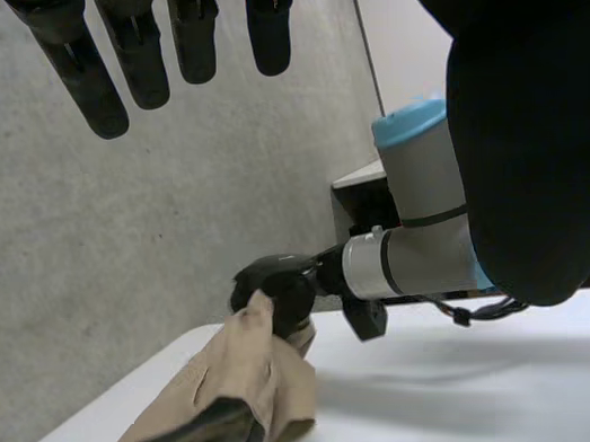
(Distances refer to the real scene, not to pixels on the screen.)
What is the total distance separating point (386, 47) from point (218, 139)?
142.2 cm

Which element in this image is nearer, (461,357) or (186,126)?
(461,357)

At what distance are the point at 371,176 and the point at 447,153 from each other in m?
1.43

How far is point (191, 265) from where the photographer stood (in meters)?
0.98

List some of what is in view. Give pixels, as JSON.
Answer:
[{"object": "garment", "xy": [223, 396]}]

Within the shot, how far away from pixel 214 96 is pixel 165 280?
0.54m

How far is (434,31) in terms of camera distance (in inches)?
84.17

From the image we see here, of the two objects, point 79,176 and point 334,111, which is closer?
point 79,176

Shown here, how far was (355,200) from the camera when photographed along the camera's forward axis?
2.01m

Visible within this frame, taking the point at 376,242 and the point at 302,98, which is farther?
the point at 302,98

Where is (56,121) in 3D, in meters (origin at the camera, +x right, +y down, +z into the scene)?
(-0.410, -0.172, 0.747)

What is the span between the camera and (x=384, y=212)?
1.94 meters

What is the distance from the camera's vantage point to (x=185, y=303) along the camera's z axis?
94.3cm

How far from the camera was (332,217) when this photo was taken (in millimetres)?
1752

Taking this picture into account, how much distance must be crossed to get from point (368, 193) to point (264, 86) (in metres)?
0.73

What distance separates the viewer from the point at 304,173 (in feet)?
5.21

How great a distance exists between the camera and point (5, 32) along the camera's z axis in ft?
2.27

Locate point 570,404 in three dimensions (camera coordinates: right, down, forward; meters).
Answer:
(0.250, 0.167, 0.405)
